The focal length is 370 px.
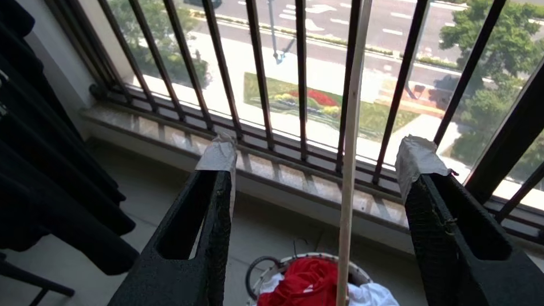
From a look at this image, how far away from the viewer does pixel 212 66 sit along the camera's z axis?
3.811 ft

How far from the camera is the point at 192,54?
1.16 metres

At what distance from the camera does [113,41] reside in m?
1.34

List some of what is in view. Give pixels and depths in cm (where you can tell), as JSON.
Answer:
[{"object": "red garment", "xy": [300, 299], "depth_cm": 92.5}, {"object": "laundry basket", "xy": [258, 272]}]

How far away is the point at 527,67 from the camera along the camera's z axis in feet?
2.38

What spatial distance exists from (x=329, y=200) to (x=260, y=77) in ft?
1.55

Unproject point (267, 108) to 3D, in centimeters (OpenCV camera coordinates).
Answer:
(-1.2, -14.1, 117.1)

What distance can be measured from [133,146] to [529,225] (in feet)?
4.94

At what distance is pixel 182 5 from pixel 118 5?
0.28 meters

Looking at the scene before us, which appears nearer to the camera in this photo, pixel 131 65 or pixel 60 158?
pixel 60 158

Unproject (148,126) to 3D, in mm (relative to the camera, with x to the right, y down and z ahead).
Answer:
(-493, -109, 1517)

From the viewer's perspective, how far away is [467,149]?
0.99 metres

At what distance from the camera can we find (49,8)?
1301mm

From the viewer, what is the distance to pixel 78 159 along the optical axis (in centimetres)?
85.4

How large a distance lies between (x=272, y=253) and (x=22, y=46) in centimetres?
104.0

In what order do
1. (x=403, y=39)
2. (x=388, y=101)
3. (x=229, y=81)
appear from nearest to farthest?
1. (x=403, y=39)
2. (x=388, y=101)
3. (x=229, y=81)

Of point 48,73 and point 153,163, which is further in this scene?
point 153,163

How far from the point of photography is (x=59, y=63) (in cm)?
141.5
